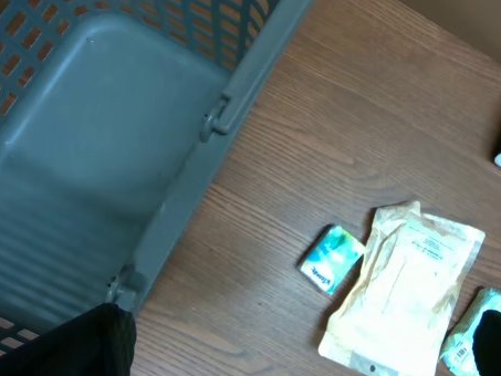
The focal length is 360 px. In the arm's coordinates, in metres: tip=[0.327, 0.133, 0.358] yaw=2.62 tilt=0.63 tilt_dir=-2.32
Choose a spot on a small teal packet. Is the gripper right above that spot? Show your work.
Small teal packet: at (336, 252)
Going straight down, the gripper lands at: (249, 269)
Error right in the picture ≈ 0.103 m
Error up in the picture ≈ 0.021 m
Picture right, in the arm's axes = (cos(yaw), sin(yaw)) = (cos(2.62), sin(2.62)) = (-0.867, 0.498)
Picture up, in the arm's axes = (-sin(yaw), cos(yaw)) = (-0.498, -0.867)
Move = error right × picture right + error up × picture up = 0.103 × (-0.867, 0.498) + 0.021 × (-0.498, -0.867) = (-0.100, 0.033) m
Goal = tip + move = (0.327, 0.133) + (-0.100, 0.033) = (0.227, 0.166) m
Distance to move = √((-0.100)² + 0.033²) = 0.105 m
Lined up (within 0.02 m)? 0.105 ≥ 0.02, so no
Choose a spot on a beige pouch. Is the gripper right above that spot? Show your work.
Beige pouch: at (388, 324)
Going straight down, the gripper lands at: (249, 269)
Error right in the picture ≈ 0.168 m
Error up in the picture ≈ -0.064 m
Picture right, in the arm's axes = (cos(yaw), sin(yaw)) = (cos(2.62), sin(2.62)) = (-0.867, 0.498)
Picture up, in the arm's axes = (-sin(yaw), cos(yaw)) = (-0.498, -0.867)
Move = error right × picture right + error up × picture up = 0.168 × (-0.867, 0.498) + (-0.064) × (-0.498, -0.867) = (-0.114, 0.139) m
Goal = tip + move = (0.327, 0.133) + (-0.114, 0.139) = (0.213, 0.272) m
Distance to move = √((-0.114)² + 0.139²) = 0.180 m
Lined up (within 0.02 m)? 0.180 ≥ 0.02, so no
